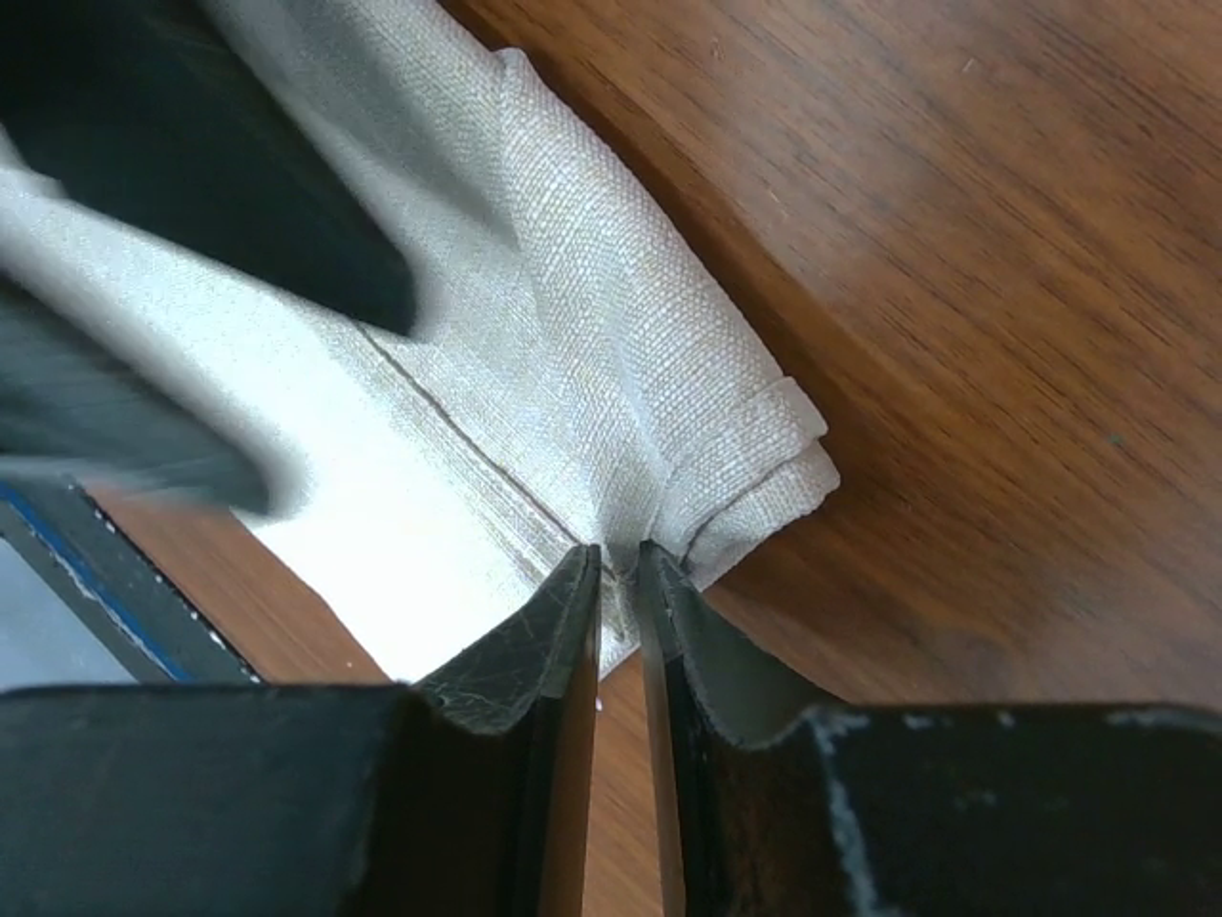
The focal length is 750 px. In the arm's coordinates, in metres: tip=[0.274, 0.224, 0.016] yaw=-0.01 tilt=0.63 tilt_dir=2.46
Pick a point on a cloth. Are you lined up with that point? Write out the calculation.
Cloth: pixel (583, 392)
Where the gripper would land if lowered straight down: (619, 560)
Gap right in the picture: about -0.008 m
Gap up in the picture: about 0.034 m
Picture right, in the arm's axes = (cos(yaw), sin(yaw)) = (cos(-0.01), sin(-0.01)) = (1.000, -0.010)
Picture up, in the arm's axes = (-sin(yaw), cos(yaw)) = (0.010, 1.000)
Move = gap right * picture right + gap up * picture up = -0.008 * (1.000, -0.010) + 0.034 * (0.010, 1.000) = (-0.008, 0.034) m
Target = tip + move = (0.274, 0.224) + (-0.008, 0.034) = (0.266, 0.258) m
Length of the move = sqrt((-0.008)^2 + 0.034^2) = 0.035 m
Lined up (within 0.02 m)? 0.035 >= 0.02, so no
